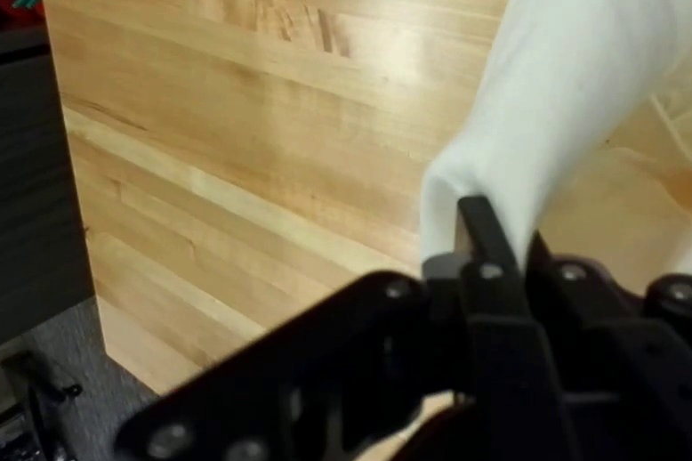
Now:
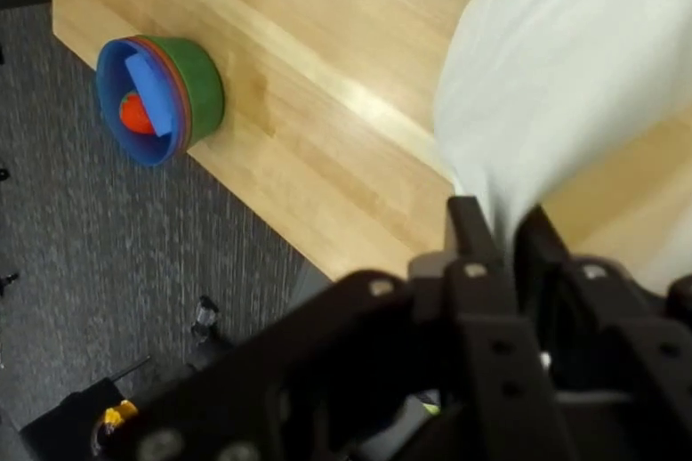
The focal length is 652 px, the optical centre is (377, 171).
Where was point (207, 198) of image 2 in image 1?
hidden
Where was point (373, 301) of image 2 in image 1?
on the gripper
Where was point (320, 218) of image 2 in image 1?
out of view
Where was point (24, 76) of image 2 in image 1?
hidden
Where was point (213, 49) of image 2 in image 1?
hidden
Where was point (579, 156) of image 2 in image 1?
moved
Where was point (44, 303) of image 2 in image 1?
out of view
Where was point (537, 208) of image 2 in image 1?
on the gripper
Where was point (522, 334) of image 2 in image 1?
on the gripper
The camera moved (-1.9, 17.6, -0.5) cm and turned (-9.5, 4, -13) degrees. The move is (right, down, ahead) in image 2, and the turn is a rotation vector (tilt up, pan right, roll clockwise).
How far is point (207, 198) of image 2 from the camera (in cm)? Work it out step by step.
Same point in image 1: hidden, so can't triangulate
Depth by eye ≈ 251.7 cm
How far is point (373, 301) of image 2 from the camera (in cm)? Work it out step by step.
Same point in image 1: it moves with the camera, so can't triangulate
Depth by eye ≈ 11.4 cm
